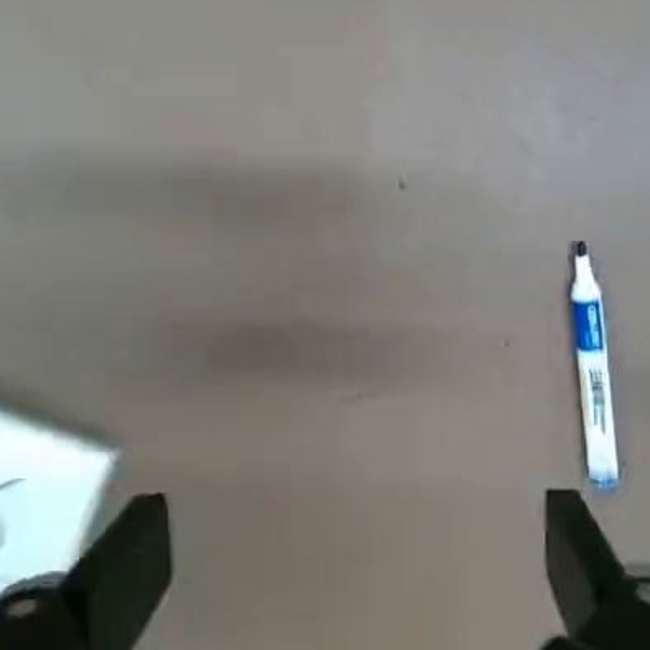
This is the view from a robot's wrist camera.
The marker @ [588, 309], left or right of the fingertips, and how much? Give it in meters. From here, 0.108 m to the right.
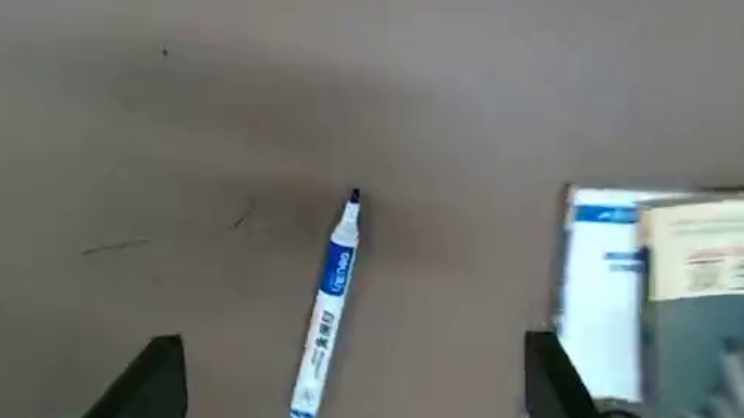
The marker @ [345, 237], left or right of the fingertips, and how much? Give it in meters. From here, 0.017 m to the left.
